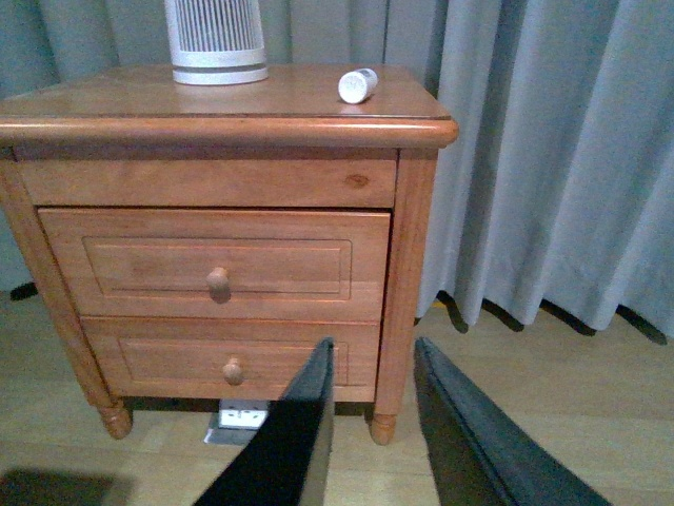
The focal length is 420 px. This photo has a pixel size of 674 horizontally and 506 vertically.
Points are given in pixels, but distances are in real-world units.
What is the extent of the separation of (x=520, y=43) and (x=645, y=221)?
0.393 meters

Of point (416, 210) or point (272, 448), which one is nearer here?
point (272, 448)

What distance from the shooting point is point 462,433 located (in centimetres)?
7.3

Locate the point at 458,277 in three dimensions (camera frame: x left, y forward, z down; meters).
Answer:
(-0.258, 0.892, 0.042)

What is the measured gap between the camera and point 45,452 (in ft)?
2.144

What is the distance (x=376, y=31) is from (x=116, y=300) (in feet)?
1.886

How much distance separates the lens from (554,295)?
2.946 ft

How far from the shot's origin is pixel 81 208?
45.6 cm

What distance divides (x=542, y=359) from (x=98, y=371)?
0.788 metres

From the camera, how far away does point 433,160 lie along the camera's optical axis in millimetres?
411

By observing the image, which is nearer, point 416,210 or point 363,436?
point 416,210

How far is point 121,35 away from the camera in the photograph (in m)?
0.703

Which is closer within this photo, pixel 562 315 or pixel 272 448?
pixel 272 448

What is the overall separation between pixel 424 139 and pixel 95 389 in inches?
21.82

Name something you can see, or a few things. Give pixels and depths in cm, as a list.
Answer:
- white box (243,416): 66.0 cm

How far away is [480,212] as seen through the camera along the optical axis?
30.38 inches

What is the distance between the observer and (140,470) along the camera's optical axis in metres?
0.628

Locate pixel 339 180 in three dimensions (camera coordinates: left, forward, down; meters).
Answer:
(-0.002, 0.424, -0.078)
